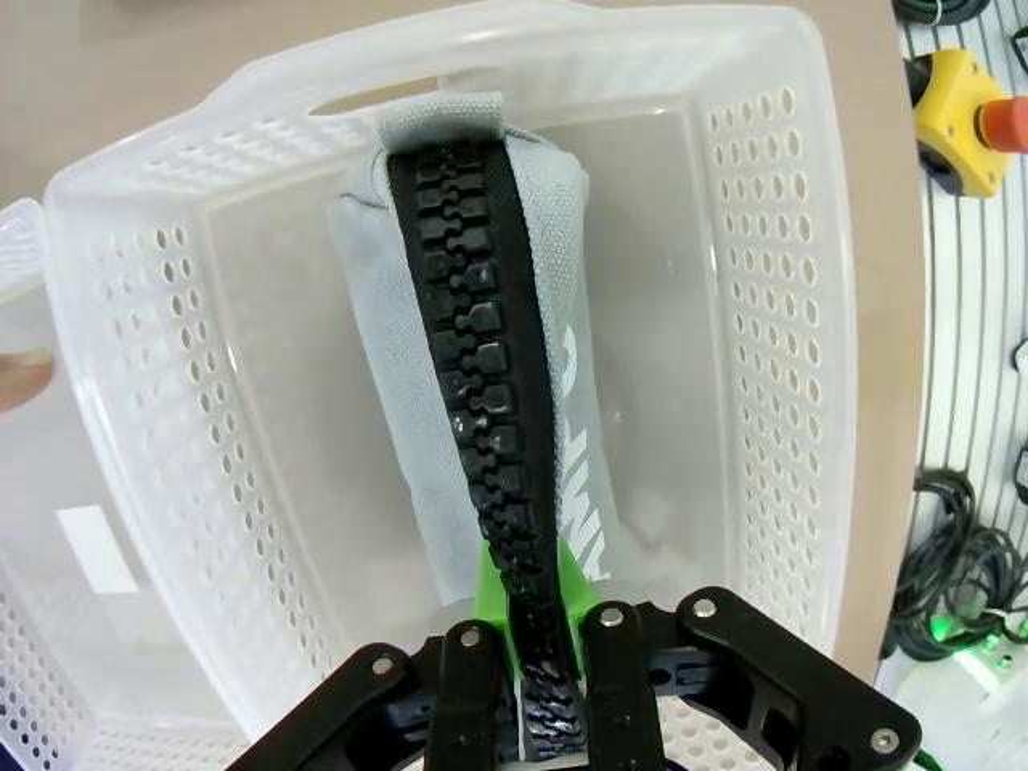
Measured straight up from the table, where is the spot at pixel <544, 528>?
11.0 centimetres
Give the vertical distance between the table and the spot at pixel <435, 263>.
9.6 centimetres
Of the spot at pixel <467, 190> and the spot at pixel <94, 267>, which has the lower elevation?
the spot at pixel <94, 267>
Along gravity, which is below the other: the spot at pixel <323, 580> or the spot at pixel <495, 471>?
the spot at pixel <323, 580>
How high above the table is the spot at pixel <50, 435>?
0.0 centimetres
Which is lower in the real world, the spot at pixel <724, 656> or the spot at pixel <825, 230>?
the spot at pixel <825, 230>
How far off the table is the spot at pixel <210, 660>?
7.5 centimetres
